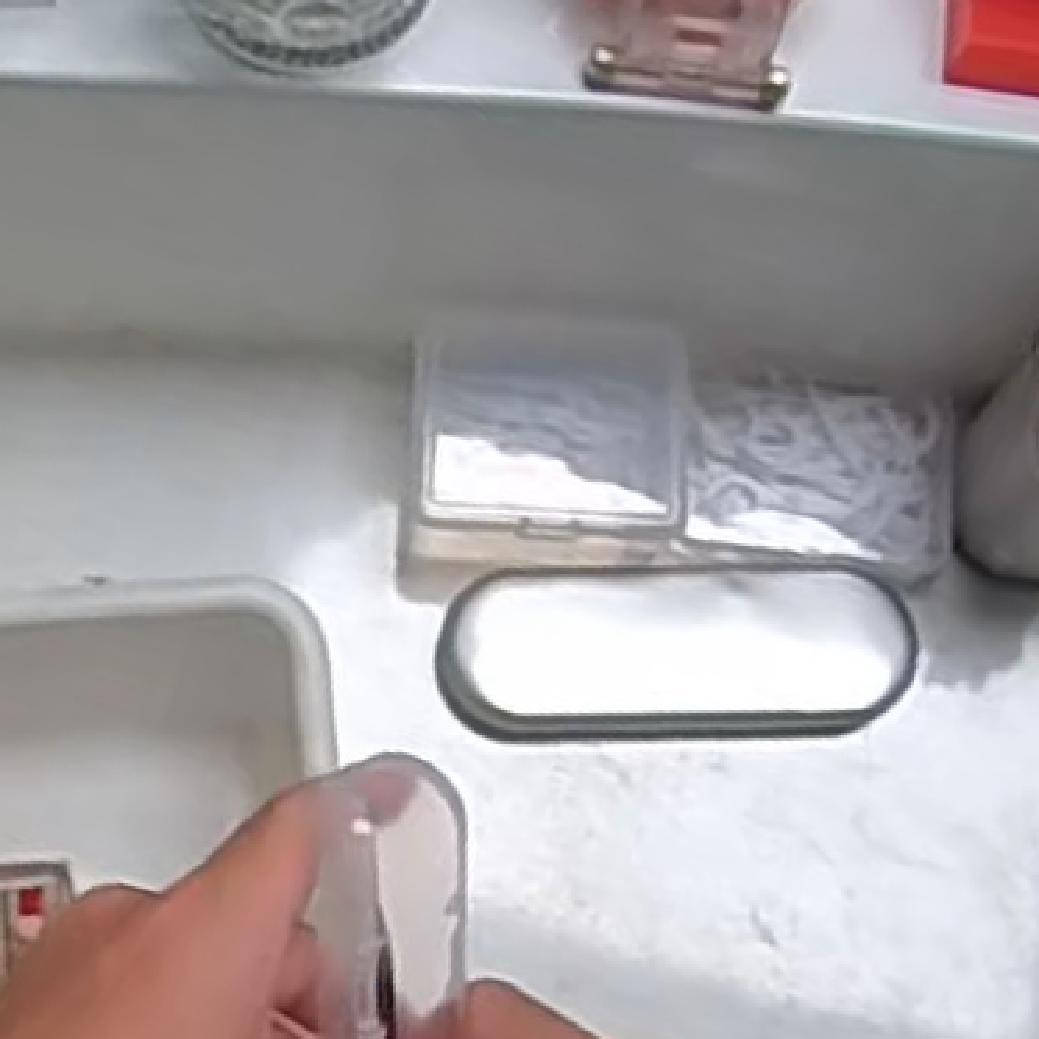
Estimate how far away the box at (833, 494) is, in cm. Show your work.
Endpoints: (687, 482), (950, 482)
Actual span ≈ 10.0 cm
Apparent span = 950 - 687 = 263 px
Focal length ≈ 1850 px
Distance = focal length * actual span / apparent span = 1850 * 10.0 / 263 = 70.3 cm
